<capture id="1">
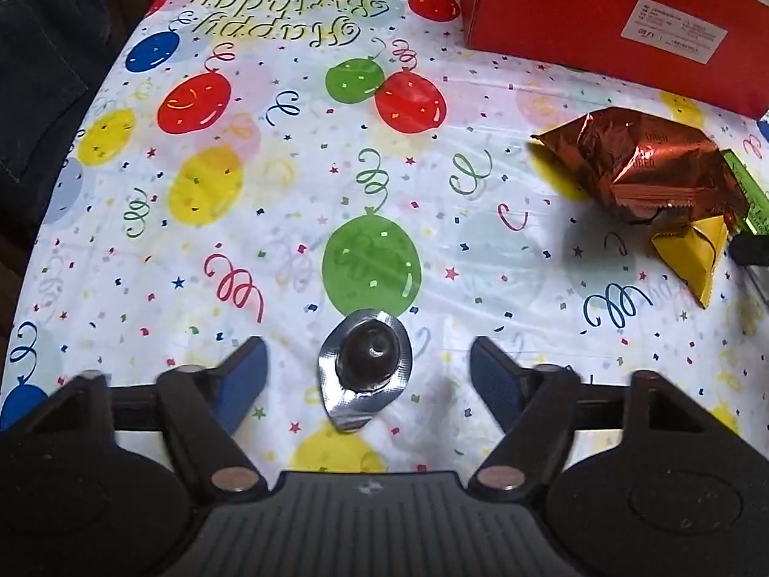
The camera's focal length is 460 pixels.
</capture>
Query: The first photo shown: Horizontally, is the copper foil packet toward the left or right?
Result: right
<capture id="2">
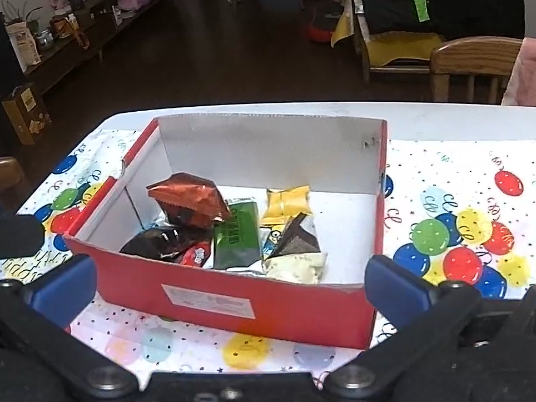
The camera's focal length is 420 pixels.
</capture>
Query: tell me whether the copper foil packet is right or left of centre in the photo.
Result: left
